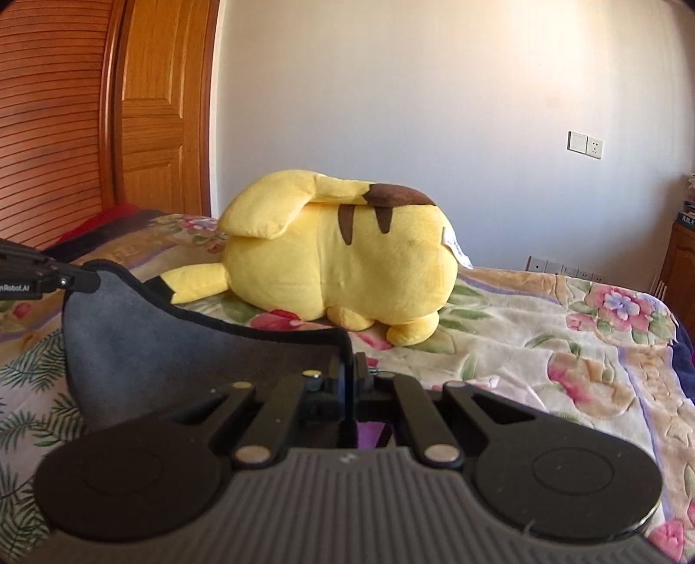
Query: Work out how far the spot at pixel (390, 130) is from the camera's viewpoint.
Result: Approximately 1318 mm
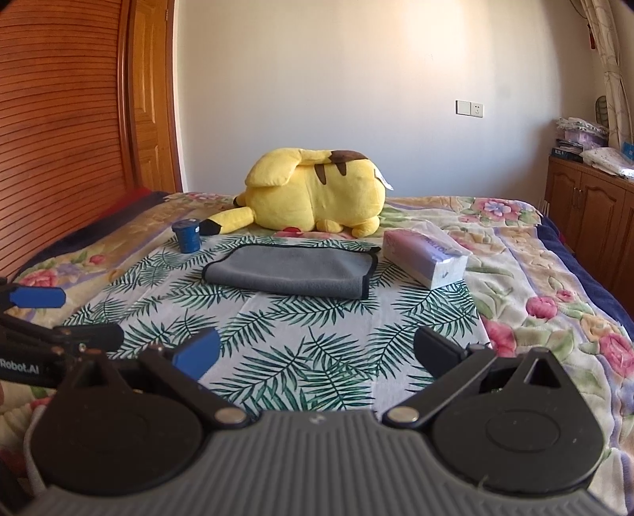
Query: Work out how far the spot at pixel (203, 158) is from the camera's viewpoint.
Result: Approximately 1877 mm
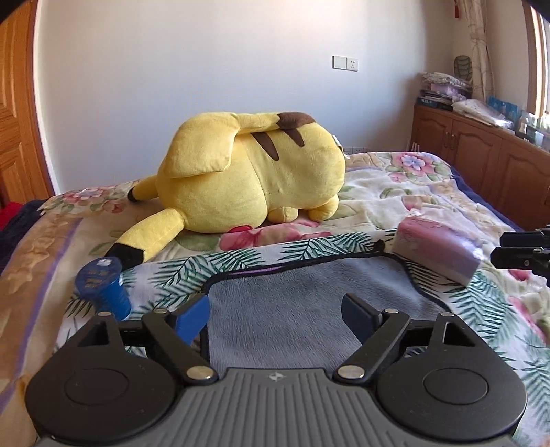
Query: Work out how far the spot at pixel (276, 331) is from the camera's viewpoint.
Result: Approximately 267 mm
